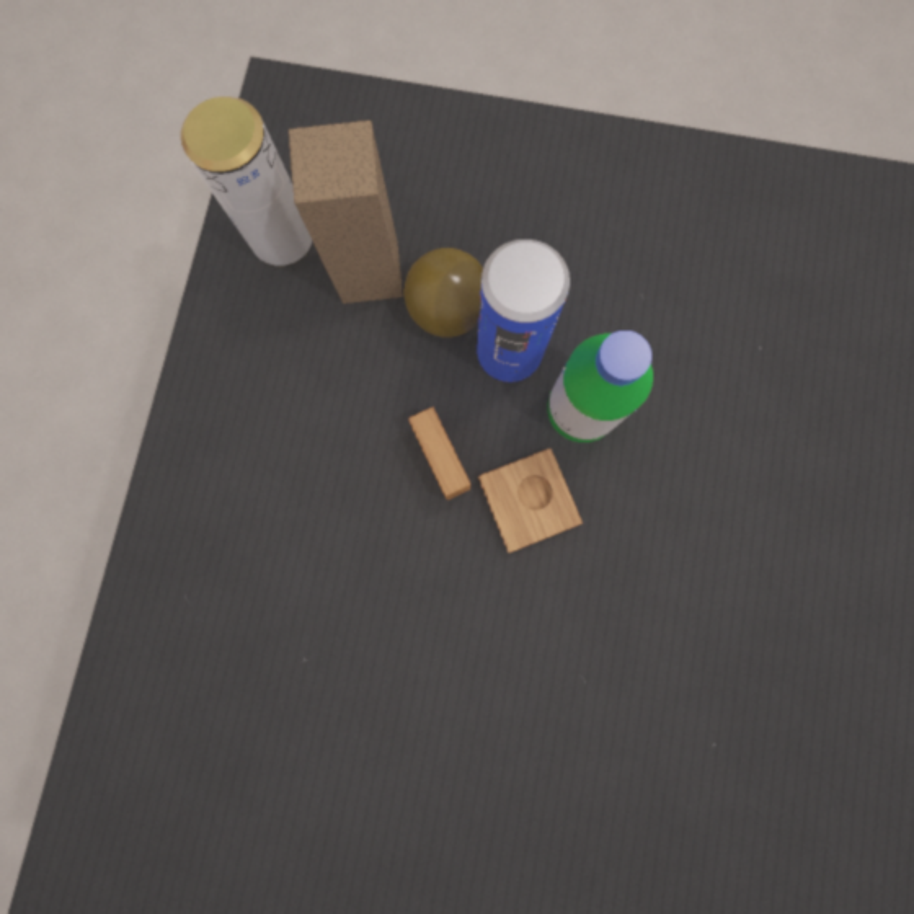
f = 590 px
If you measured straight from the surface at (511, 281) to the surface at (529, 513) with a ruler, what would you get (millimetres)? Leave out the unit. 179
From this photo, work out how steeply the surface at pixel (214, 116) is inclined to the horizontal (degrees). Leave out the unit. 0
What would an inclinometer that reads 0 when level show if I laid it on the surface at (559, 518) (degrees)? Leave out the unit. 0
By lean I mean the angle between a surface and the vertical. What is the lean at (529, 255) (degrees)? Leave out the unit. 90
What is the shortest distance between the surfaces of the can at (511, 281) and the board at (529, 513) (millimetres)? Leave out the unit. 61
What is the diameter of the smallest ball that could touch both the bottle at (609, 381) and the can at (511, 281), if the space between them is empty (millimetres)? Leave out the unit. 20
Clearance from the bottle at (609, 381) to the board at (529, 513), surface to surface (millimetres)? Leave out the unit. 17
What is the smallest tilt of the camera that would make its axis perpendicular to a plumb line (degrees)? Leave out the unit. 81
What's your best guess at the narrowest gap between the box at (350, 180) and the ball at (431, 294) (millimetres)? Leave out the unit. 7
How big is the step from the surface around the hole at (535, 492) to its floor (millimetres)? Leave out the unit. 12
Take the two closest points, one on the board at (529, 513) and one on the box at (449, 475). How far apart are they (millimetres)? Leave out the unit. 10
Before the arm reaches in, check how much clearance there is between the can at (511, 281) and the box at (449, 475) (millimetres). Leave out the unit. 55
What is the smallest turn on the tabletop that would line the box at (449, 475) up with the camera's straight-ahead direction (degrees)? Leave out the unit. 21
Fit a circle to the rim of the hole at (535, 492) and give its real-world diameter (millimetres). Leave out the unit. 27
